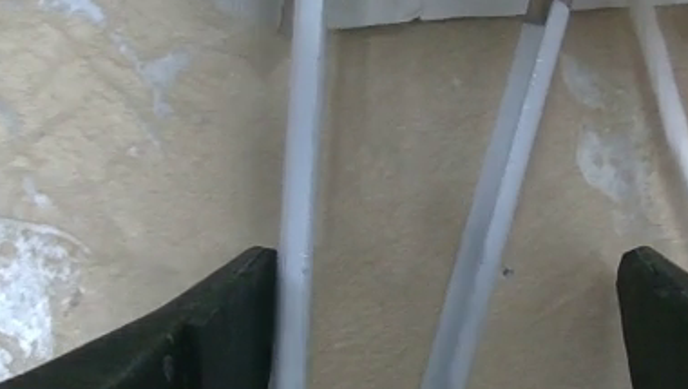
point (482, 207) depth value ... 15.4 cm
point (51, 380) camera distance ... 9.0 cm
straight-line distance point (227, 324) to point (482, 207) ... 6.0 cm
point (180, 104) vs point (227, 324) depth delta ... 4.3 cm
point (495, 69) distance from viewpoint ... 15.5 cm
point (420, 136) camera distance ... 15.6 cm
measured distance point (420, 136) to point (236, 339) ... 5.8 cm
